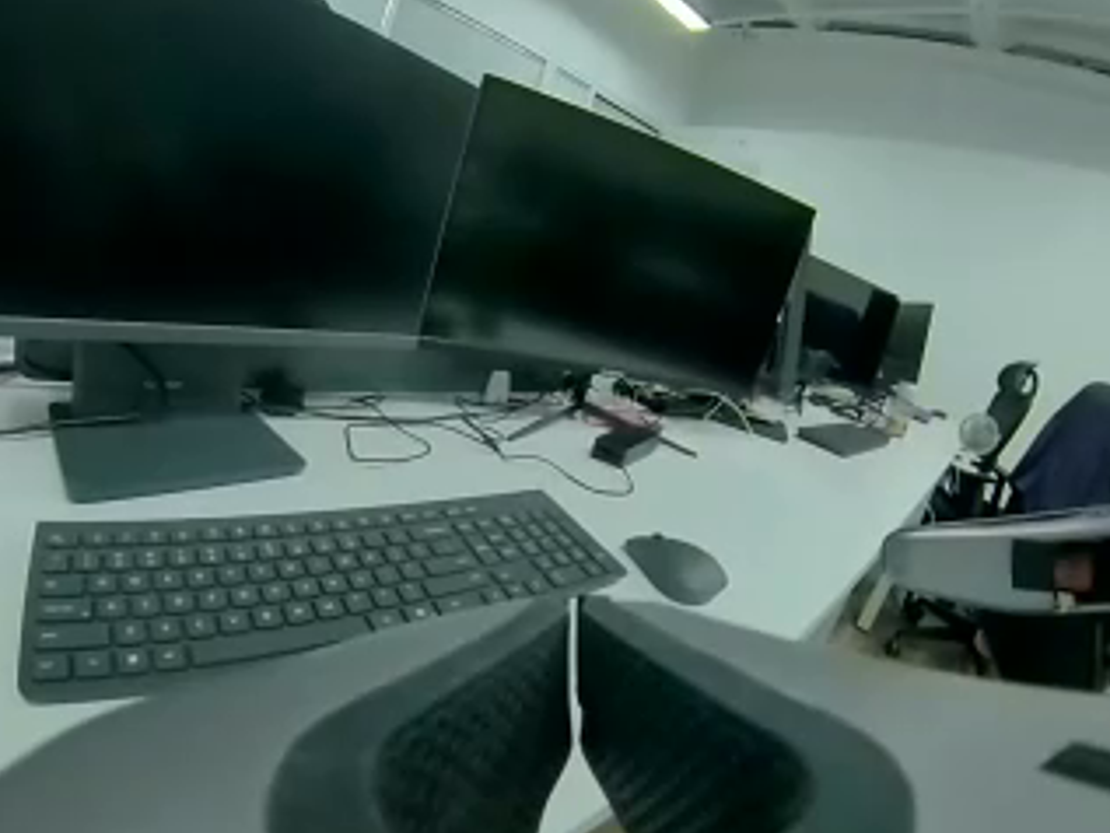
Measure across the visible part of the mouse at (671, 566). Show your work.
Real span: about 9.8 cm
Edges: (625, 543), (719, 590)
Apparent span = sqrt((719 - 625)^2 + (590 - 543)^2) = 105 px
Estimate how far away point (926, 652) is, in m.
1.633
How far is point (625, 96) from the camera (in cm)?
406.2
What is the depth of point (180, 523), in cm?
30.4
